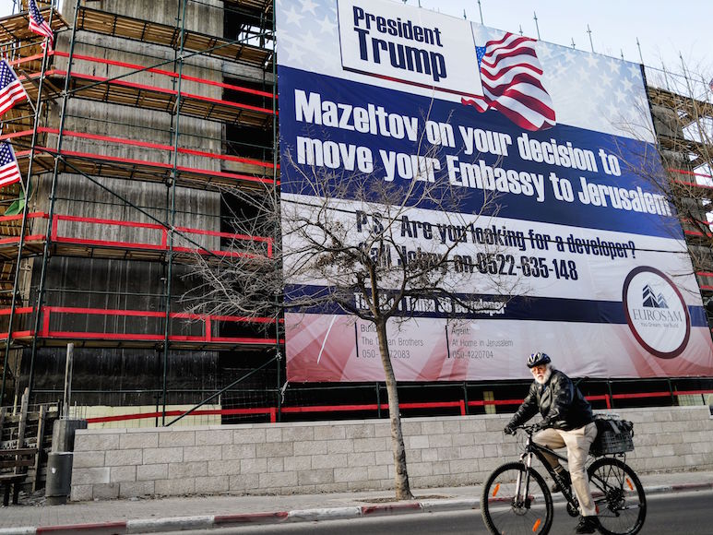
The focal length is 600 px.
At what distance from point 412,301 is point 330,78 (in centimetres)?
679

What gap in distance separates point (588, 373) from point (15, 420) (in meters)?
14.3

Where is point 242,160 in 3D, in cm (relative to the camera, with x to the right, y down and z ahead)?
(-324, -305, 1693)

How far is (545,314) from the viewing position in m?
17.0

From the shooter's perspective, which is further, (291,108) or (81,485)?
(291,108)

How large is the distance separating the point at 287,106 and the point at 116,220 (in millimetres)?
5494

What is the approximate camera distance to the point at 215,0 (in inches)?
777

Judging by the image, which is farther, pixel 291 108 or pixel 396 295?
pixel 291 108

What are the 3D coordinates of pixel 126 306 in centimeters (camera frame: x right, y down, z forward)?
(-610, 104, 1588)

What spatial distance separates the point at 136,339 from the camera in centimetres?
1401

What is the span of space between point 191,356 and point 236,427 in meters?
5.10

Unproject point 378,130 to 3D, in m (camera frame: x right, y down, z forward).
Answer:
(0.63, -3.90, 16.98)

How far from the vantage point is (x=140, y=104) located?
17.5 metres

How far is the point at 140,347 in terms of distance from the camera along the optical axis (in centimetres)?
1516

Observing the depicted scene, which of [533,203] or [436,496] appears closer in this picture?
[436,496]

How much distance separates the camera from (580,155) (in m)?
19.8

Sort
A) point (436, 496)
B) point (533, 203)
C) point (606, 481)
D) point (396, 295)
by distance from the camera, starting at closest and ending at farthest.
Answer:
point (606, 481)
point (436, 496)
point (396, 295)
point (533, 203)

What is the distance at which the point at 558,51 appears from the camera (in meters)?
20.8

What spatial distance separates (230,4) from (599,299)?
15.4 m

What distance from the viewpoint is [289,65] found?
645 inches

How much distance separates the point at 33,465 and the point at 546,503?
28.8ft

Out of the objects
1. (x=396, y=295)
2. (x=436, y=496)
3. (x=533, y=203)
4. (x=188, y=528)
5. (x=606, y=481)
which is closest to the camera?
(x=606, y=481)

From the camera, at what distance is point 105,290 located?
51.8 feet
